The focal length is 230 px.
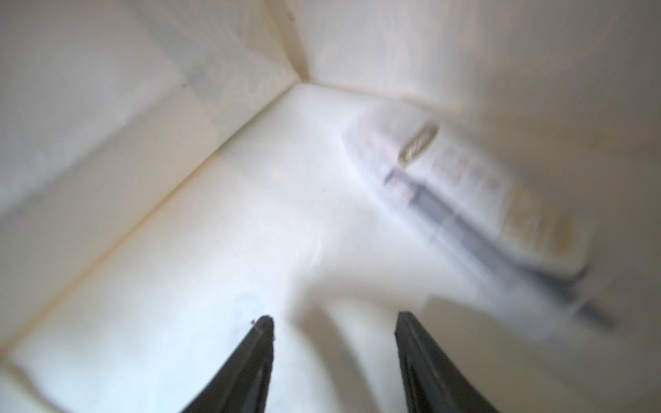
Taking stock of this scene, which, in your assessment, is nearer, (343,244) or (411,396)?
(411,396)

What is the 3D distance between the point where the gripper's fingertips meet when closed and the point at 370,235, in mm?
53

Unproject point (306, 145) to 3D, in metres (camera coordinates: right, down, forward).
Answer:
(-0.017, -0.037, 0.158)

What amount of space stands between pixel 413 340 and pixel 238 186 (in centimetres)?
13.1

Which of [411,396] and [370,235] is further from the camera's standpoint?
[370,235]

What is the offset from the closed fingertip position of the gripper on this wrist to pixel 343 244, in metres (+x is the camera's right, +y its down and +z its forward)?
(0.006, -0.029, 0.036)

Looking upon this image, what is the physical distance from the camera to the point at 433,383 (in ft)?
0.233

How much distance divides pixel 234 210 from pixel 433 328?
128mm

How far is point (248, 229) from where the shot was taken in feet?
0.472

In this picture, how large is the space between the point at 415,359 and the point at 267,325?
6.5 centimetres

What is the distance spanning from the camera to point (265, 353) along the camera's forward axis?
0.327 feet

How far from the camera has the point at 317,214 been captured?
13.8cm

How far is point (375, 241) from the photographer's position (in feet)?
0.420

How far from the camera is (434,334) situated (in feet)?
0.354

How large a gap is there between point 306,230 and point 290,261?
0.019 m

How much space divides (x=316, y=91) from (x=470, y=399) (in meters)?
0.183

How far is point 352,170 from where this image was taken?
0.466 ft

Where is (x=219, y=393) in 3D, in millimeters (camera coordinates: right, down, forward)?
(-32, 51, 66)

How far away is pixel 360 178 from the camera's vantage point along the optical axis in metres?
0.139

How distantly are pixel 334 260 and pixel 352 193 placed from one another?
0.038m

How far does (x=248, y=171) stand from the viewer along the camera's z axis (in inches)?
6.29

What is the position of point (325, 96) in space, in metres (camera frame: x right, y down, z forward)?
(-0.005, -0.076, 0.175)
